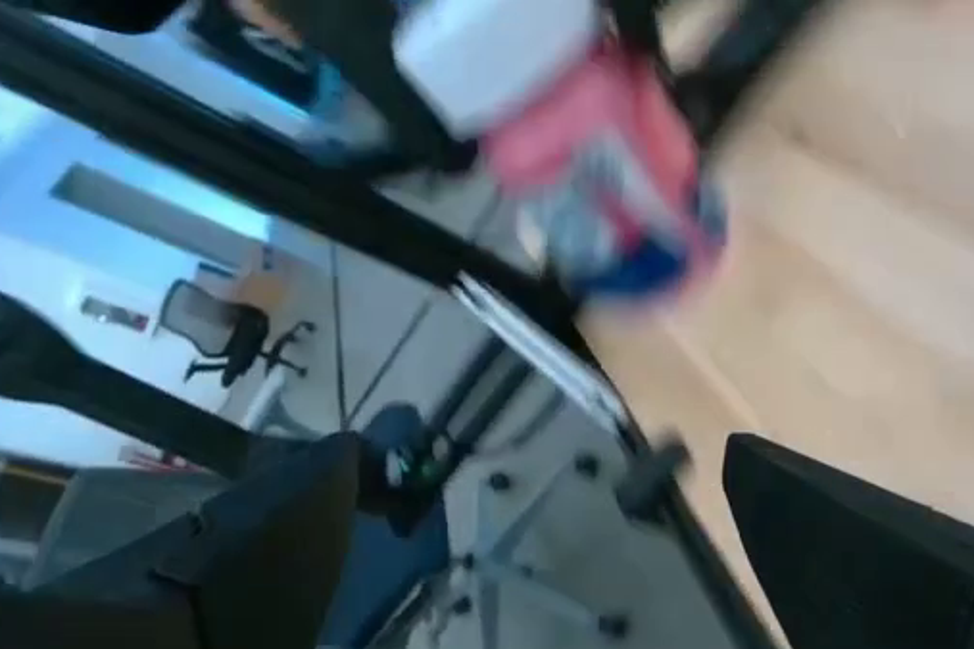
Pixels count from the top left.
What do the fingertips have to move, sideways, up/down and forward/back, to reach the white cap at (487, 50), in inches? -> left 0.4 / up 2.6 / forward 0.9
